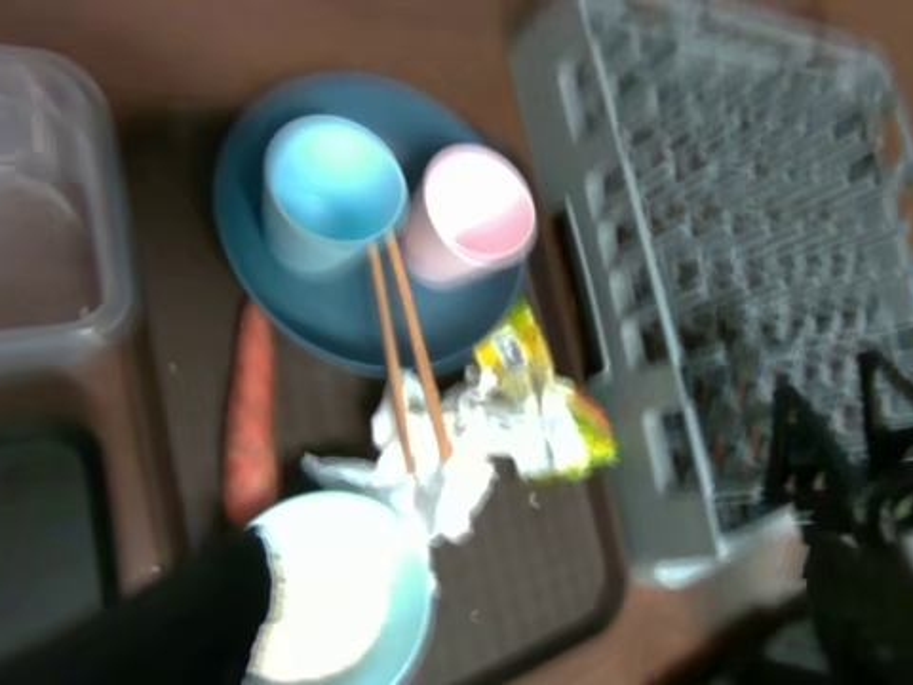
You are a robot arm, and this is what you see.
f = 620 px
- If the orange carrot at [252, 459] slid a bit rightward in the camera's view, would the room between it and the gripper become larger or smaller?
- smaller
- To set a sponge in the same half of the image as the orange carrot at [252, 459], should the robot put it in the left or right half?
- left
